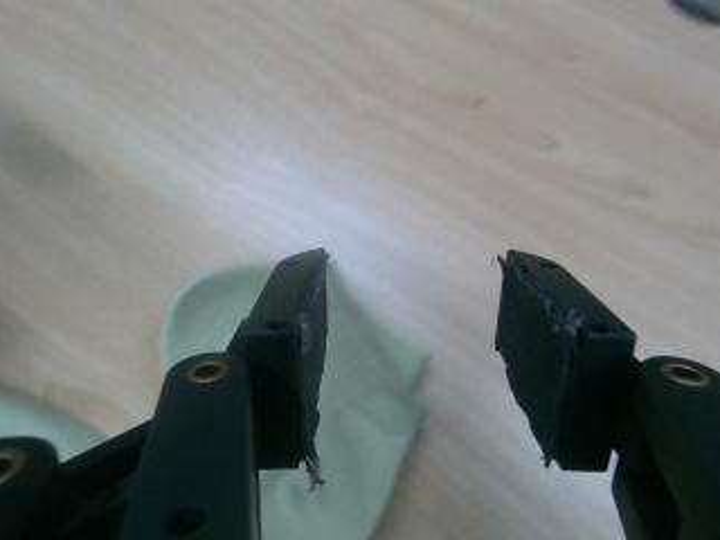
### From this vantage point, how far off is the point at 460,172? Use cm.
The depth is 22.1 cm.

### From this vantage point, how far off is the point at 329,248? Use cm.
Roughly 20.2 cm.

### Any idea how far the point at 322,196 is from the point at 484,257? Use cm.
It comes to 7.3 cm.

